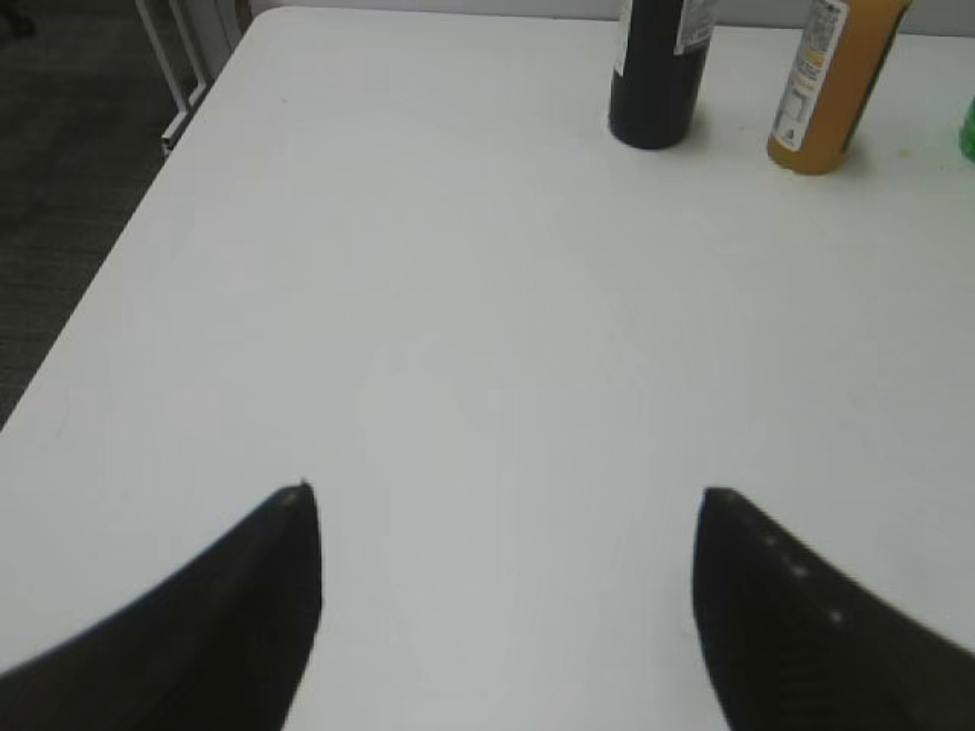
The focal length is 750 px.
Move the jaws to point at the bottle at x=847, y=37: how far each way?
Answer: Right 205 millimetres, up 83 millimetres.
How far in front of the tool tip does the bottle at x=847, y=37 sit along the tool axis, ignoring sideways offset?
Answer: 377 millimetres.
